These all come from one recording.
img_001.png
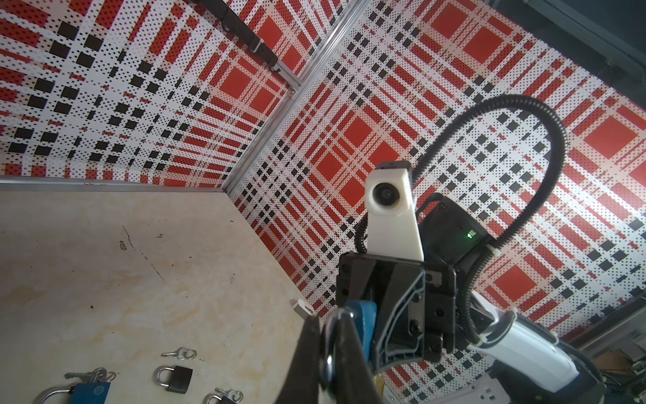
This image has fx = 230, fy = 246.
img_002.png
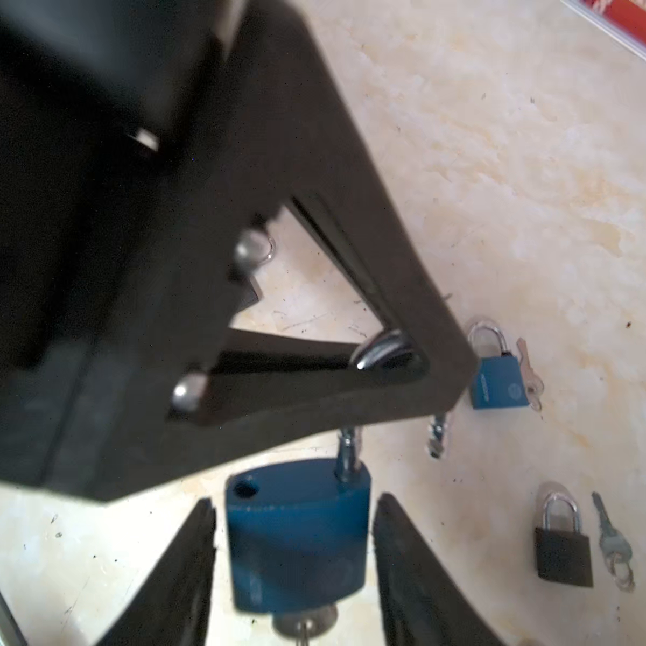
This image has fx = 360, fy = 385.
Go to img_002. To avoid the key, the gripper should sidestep left.
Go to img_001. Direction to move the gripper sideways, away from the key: right.
